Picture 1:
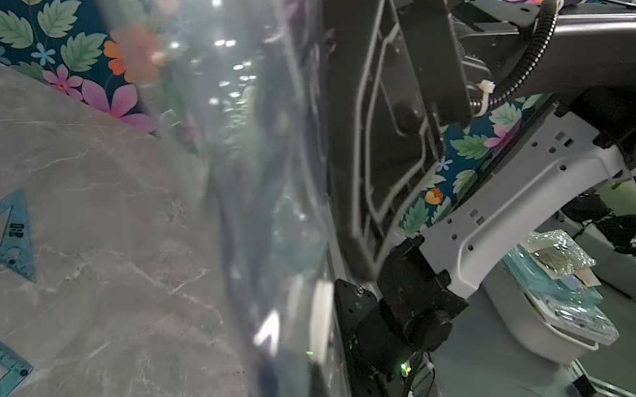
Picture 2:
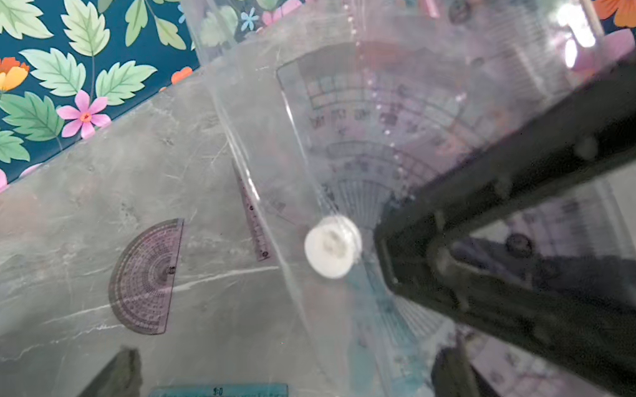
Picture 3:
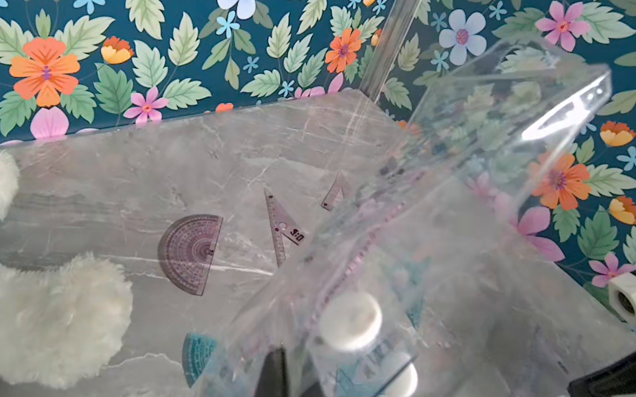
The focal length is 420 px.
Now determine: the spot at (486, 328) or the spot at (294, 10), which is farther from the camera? the spot at (294, 10)
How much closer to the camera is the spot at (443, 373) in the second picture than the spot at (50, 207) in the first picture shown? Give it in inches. 13.3 in
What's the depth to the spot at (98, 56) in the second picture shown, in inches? 18.0 in
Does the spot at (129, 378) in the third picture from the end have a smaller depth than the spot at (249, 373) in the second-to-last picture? nope
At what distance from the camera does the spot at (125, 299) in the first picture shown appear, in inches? 16.4 in
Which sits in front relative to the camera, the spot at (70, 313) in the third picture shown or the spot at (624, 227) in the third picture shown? the spot at (70, 313) in the third picture shown
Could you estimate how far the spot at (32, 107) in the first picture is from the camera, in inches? 20.4 in
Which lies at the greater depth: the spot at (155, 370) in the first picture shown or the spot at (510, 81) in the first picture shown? the spot at (155, 370) in the first picture shown
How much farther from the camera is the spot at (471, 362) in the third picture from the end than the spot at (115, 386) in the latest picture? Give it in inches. 13.3 in
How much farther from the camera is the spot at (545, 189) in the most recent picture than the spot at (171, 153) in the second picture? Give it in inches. 10.4 in
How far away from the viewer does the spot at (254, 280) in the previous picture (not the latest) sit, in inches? 14.2 in
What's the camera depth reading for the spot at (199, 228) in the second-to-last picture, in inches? 15.5 in
